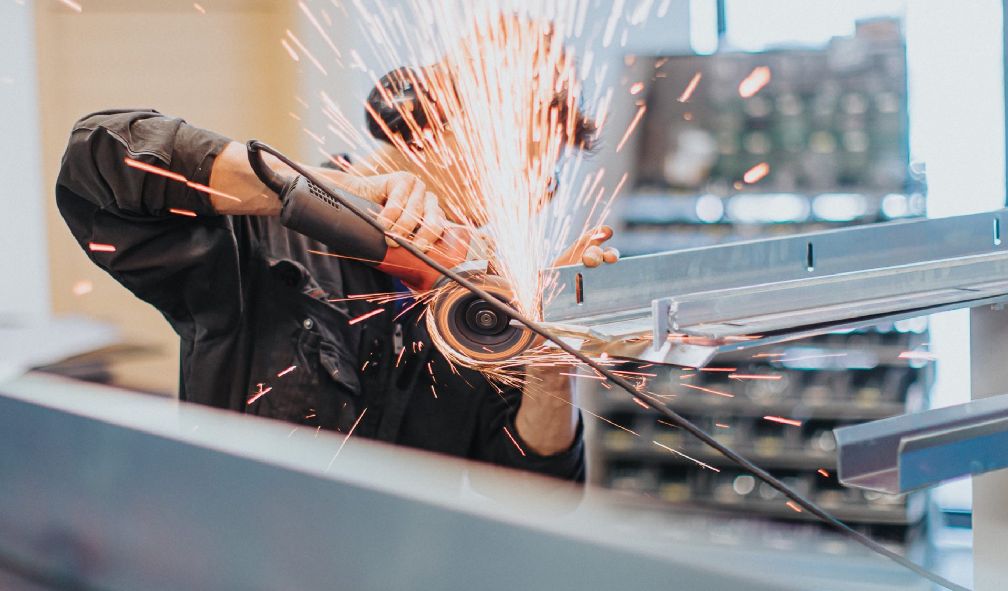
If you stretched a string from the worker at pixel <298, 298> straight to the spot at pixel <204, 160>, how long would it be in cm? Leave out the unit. 22.0
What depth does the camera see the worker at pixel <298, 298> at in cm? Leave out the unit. 88.4
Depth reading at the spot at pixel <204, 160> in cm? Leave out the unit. 70.6
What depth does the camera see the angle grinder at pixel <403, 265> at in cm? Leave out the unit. 64.9
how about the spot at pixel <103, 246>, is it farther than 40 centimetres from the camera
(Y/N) Y.
